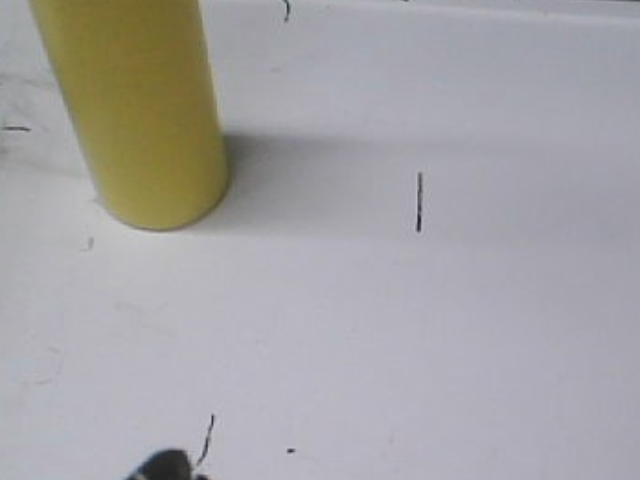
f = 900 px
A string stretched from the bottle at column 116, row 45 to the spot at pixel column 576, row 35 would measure 288 mm.
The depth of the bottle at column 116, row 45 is 345 mm.
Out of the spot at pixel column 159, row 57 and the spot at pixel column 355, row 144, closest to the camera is the spot at pixel column 159, row 57.
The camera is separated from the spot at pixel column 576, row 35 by 520 mm.
